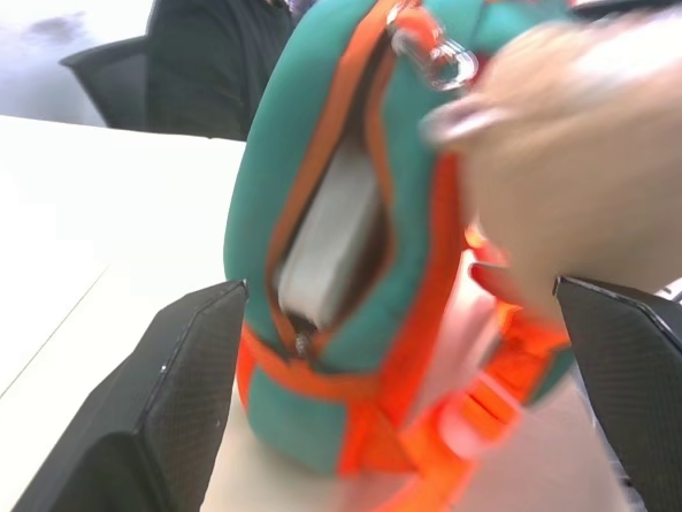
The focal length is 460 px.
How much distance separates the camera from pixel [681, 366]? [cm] ~6.2 cm
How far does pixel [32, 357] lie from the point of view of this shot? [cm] ~33.0 cm
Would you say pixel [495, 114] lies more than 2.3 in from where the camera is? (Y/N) Y
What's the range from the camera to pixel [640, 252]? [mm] ~90 mm
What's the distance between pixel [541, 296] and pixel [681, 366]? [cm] ~4.3 cm
